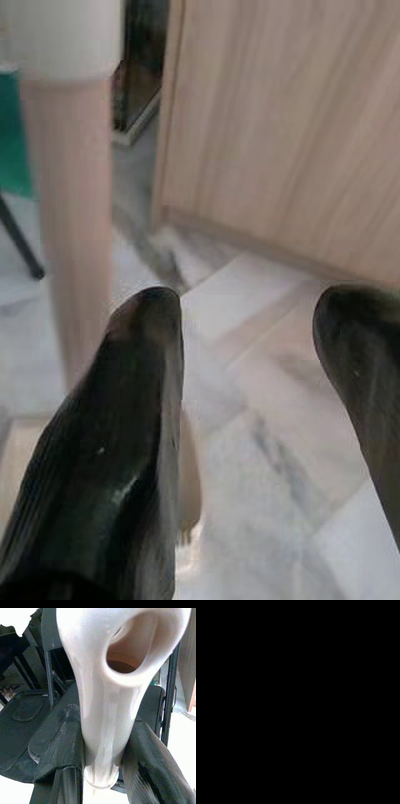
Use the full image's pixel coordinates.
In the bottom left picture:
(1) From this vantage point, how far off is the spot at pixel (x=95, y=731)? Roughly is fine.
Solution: Approx. 63 mm.
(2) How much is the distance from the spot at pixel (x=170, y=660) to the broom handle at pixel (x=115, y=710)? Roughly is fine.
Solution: Approx. 462 mm.
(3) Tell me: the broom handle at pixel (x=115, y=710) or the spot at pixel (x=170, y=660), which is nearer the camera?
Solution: The broom handle at pixel (x=115, y=710).
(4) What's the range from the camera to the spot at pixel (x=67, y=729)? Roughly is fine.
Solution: Approx. 70 mm.
